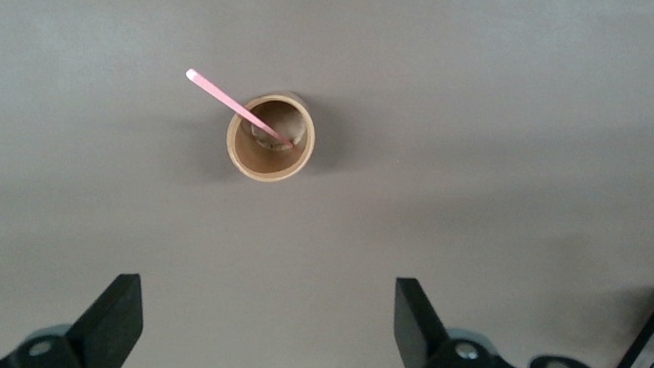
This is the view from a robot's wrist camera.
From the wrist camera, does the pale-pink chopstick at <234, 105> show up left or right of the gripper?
Left
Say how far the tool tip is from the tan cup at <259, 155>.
30.8 cm
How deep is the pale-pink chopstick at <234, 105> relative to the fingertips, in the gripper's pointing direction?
22.0 cm
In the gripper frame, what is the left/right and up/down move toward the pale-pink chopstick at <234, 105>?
Left by 4.4 cm, then up by 5.5 cm
